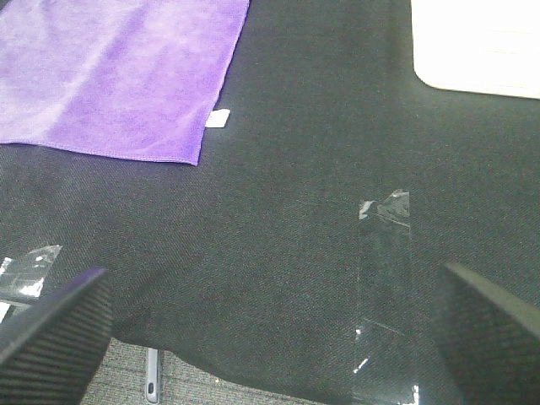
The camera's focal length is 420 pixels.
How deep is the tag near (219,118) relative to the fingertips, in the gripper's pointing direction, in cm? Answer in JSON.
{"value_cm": 34.1}
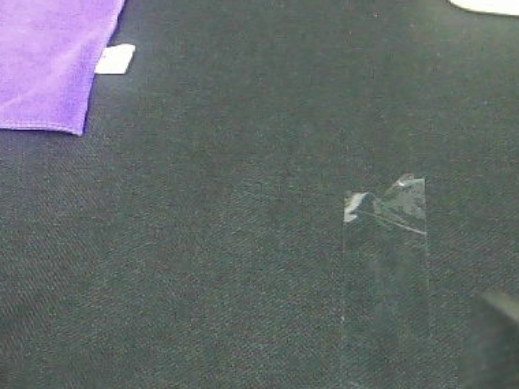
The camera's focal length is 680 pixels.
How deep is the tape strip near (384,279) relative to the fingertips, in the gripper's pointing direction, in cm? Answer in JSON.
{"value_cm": 21.3}
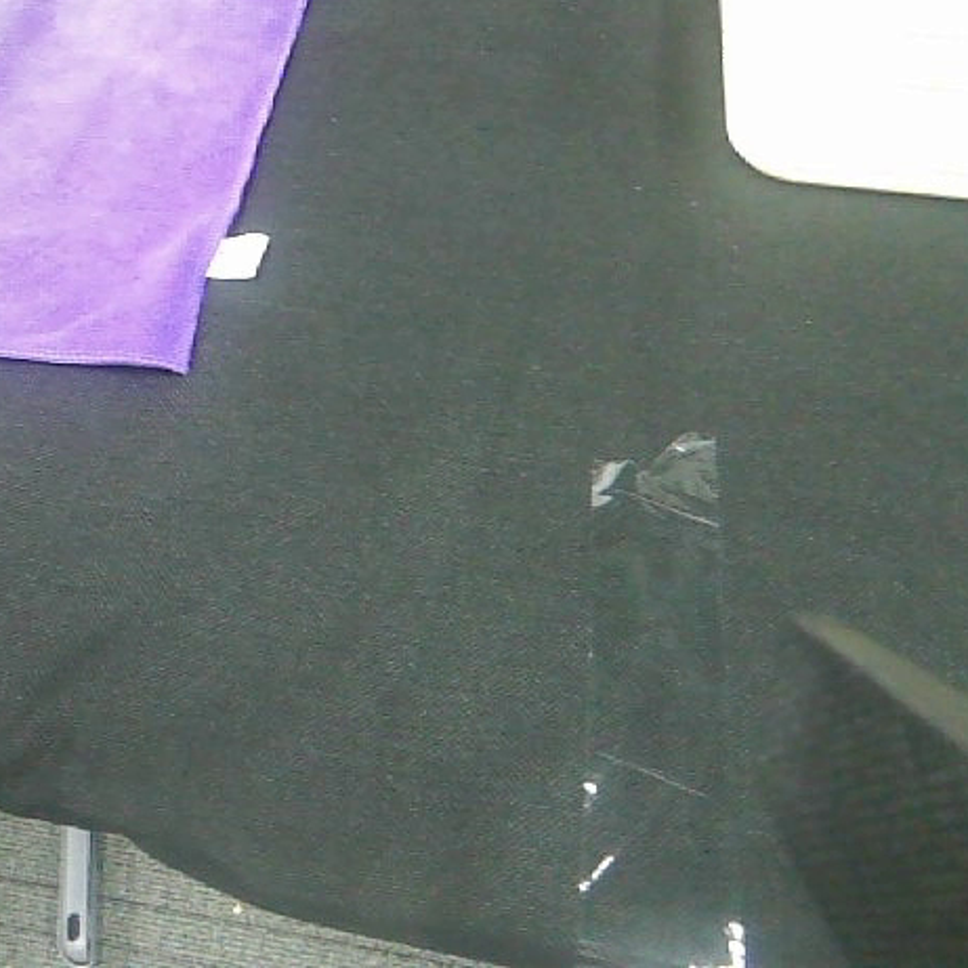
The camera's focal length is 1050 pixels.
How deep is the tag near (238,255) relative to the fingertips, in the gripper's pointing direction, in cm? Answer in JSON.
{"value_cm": 34.2}
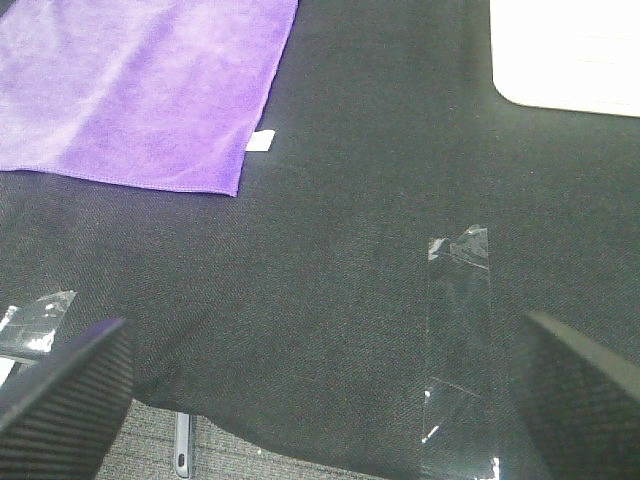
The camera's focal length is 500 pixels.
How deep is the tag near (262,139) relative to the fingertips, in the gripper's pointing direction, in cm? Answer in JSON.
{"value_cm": 34.3}
